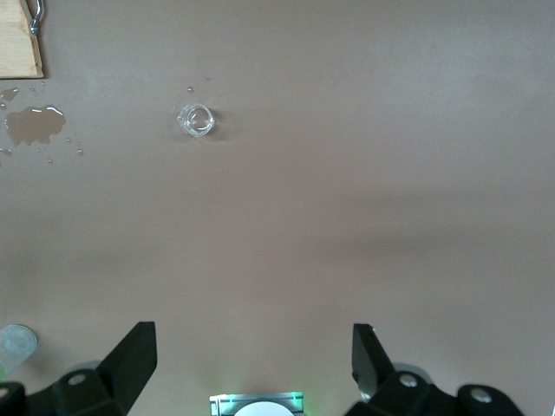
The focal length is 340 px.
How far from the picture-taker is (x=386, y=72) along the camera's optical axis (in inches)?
21.75

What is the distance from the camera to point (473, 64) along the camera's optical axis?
0.556 metres

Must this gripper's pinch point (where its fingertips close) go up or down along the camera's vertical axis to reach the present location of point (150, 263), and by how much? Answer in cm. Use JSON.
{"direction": "down", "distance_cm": 3.9}

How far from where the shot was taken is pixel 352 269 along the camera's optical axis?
644 mm

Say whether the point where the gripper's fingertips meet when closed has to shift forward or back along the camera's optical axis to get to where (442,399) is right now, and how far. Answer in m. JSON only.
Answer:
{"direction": "back", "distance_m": 0.061}

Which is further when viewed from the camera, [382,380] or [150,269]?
[150,269]

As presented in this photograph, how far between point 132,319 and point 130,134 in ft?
1.154

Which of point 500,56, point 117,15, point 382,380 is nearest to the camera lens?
point 382,380

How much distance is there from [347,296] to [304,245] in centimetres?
13.9

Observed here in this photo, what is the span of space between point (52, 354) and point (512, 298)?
3.059 ft

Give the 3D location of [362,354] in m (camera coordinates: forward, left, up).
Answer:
(0.132, -0.033, -0.057)

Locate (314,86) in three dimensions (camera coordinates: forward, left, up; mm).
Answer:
(553, -57, 204)

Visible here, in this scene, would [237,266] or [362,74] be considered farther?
[237,266]

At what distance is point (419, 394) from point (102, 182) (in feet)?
1.965

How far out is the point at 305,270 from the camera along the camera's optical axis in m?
0.639

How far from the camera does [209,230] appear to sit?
23.96 inches

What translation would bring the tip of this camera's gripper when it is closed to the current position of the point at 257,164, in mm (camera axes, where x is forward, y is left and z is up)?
(418, 28, 138)

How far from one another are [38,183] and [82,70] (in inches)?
8.16

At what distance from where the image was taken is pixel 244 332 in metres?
0.667

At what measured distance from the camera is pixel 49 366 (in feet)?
2.182

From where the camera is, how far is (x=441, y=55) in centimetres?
55.0

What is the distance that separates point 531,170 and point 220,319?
2.120 feet

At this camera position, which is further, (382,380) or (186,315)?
(186,315)

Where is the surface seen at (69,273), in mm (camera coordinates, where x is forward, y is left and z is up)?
(617, 389, -119)

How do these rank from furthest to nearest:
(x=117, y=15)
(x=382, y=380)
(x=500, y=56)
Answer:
(x=500, y=56)
(x=117, y=15)
(x=382, y=380)

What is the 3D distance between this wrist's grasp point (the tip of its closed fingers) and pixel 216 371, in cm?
60.3

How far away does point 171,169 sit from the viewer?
1.891 ft
